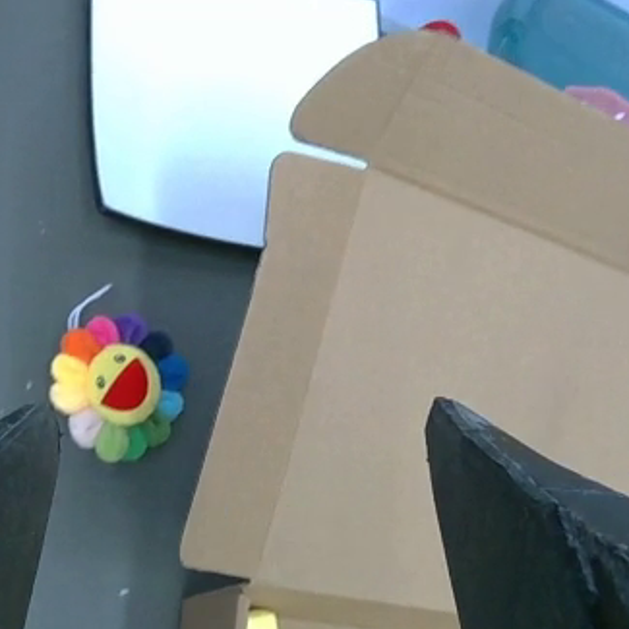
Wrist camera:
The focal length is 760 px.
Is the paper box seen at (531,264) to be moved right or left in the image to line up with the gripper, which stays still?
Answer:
left
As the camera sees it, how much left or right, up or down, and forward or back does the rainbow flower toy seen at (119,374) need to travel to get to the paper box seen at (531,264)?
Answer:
right: 194 mm, up: 52 mm, back: 14 mm
